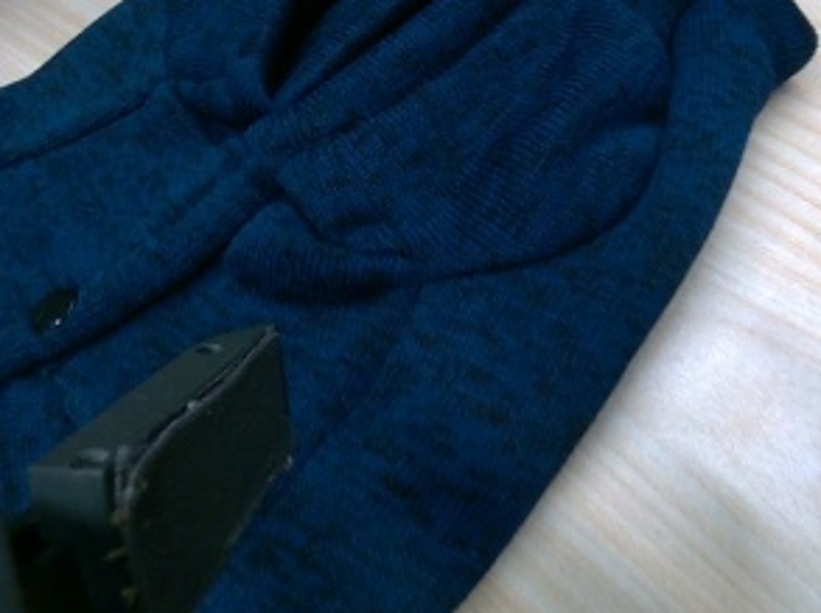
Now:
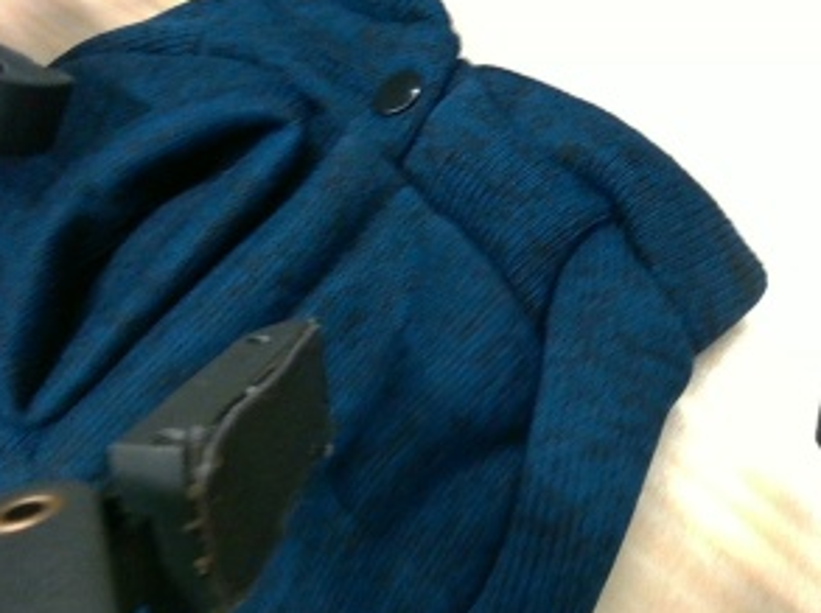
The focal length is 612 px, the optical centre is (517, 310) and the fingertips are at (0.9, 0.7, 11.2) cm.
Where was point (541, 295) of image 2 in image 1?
[669, 25]
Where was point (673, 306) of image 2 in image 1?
[762, 35]
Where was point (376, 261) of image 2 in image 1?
[546, 6]
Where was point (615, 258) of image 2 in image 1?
[720, 6]
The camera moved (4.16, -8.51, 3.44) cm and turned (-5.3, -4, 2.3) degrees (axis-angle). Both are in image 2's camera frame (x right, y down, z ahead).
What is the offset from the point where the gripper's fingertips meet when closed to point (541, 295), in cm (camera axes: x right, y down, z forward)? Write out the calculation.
In image 1: (669, 25)
Lens distortion: small
Corrected for the turn = (669, 25) rotated by (5.3, 4, -2.3) degrees = (711, -61)
Shift in y = -61 − 295 = -356 px
Pixels from centre = -61 − 310 = -371 px
Depth = (focal length × move down − pixels from centre × move ahead) ÷ shift = (612 × (-8.51) − (-371) × 3.44) ÷ (-356) = (-5208.12 − (-1276.24)) ÷ (-356) = -3931.88 ÷ (-356) = 11.0 cm
Right of the camera = (x − centre x) × depth ÷ focal length = (541 − 517) × 11.0 ÷ 612 = 0.4 cm
Down from the camera = (y − centre y) × depth ÷ focal length = (295 − 310) × 11.0 ÷ 612 = -0.3 cm
Offset = (right, down, depth) − fingertips = (0.4, -0.3, 11.0) − (0.9, 0.7, 11.2) = (-0.5, -1.0, -0.2) cm
Between the fingers? yes
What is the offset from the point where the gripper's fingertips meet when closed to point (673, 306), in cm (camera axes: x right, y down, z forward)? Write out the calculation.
In image 1: (762, 35)
Lens distortion: small
Corrected for the turn = (762, 35) rotated by (5.3, 4, -2.3) degrees = (813, -58)
Shift in y = -58 − 306 = -364 px
Pixels from centre = -58 − 310 = -368 px
Depth = (focal length × move down − pixels from centre × move ahead) ÷ shift = (612 × (-8.51) − (-368) × 3.44) ÷ (-364) = (-5208.12 − (-1265.92)) ÷ (-364) = -3942.2 ÷ (-364) = 10.8 cm
Right of the camera = (x − centre x) × depth ÷ focal length = (673 − 517) × 10.8 ÷ 612 = 2.8 cm
Down from the camera = (y − centre y) × depth ÷ focal length = (306 − 310) × 10.8 ÷ 612 = -0.1 cm
Offset = (right, down, depth) − fingertips = (2.8, -0.1, 10.8) − (0.9, 0.7, 11.2) = (1.9, -0.8, -0.4) cm
Between the fingers? yes
